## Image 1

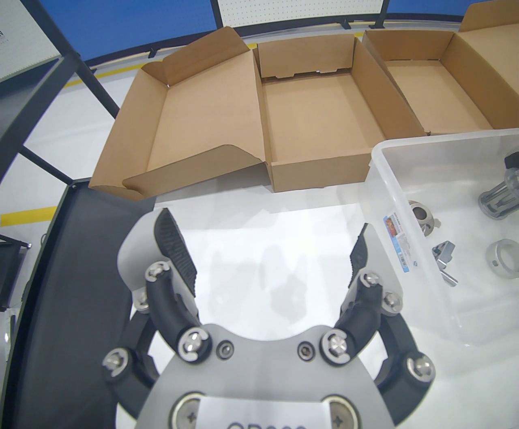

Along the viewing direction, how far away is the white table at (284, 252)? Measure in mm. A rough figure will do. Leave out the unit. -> 263
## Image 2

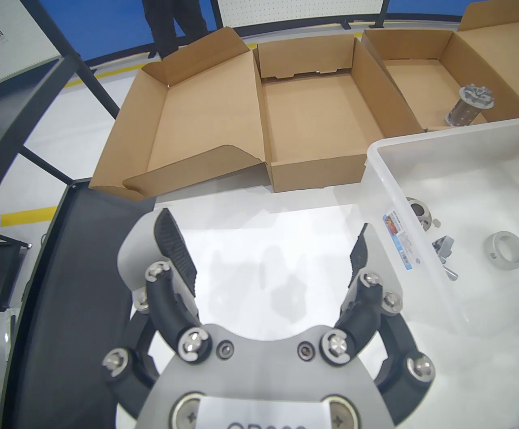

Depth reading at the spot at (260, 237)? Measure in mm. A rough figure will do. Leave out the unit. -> 276
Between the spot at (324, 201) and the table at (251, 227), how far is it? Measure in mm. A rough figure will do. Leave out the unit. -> 115
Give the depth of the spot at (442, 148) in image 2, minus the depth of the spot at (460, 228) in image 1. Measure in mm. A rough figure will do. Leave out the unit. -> -35
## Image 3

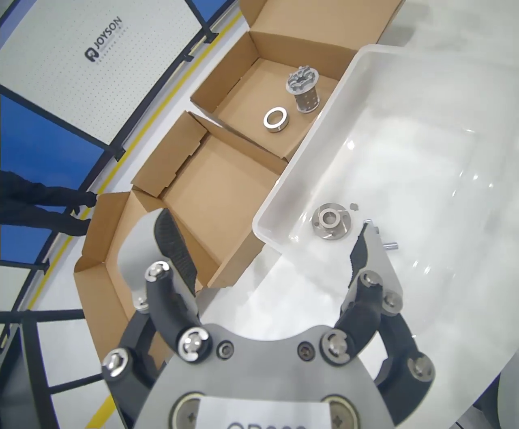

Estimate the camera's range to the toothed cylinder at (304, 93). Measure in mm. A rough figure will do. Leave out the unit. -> 335
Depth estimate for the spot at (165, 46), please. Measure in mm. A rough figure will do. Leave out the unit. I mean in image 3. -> 1527
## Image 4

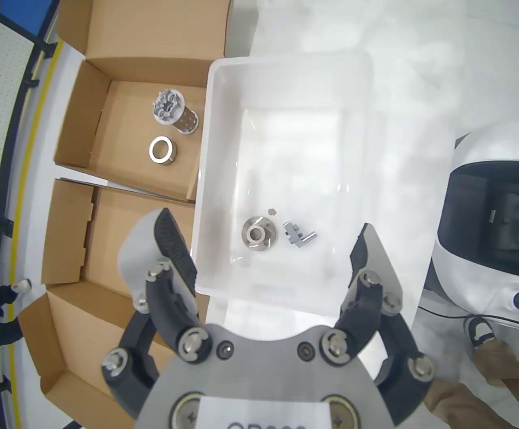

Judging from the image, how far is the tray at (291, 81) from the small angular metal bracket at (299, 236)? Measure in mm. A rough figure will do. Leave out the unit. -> 230
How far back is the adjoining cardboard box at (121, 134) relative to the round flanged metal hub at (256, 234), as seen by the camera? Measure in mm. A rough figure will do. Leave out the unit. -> 63
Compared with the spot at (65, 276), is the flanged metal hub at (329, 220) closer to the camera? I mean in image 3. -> yes
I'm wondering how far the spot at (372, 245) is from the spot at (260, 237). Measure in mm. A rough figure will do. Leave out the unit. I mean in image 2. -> 185
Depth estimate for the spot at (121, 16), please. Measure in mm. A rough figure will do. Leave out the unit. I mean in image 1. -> 1325
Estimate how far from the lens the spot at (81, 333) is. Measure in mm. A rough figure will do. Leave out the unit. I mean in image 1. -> 388
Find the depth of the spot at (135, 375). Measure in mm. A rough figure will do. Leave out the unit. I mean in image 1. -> 64
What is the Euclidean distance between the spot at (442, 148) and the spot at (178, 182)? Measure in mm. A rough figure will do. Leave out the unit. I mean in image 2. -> 338
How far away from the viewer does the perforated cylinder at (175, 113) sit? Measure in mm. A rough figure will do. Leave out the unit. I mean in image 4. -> 310
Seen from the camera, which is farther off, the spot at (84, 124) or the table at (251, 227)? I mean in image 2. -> spot at (84, 124)
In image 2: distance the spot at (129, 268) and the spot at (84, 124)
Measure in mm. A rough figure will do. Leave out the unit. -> 1925
